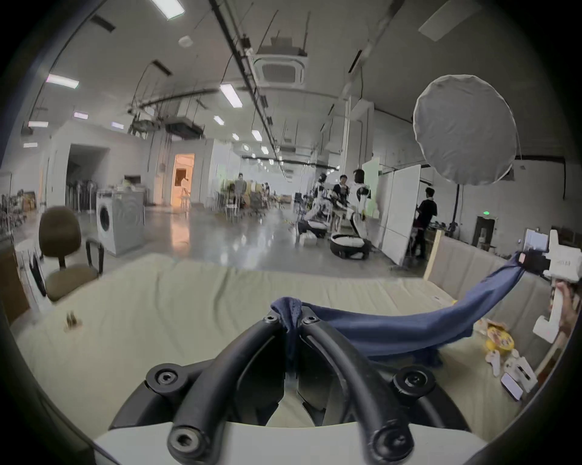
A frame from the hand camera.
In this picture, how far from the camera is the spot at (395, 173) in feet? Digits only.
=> 9.8
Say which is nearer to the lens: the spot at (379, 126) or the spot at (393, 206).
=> spot at (393, 206)
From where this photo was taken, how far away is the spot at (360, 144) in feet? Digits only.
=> 17.5
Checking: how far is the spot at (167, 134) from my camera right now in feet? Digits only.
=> 17.4
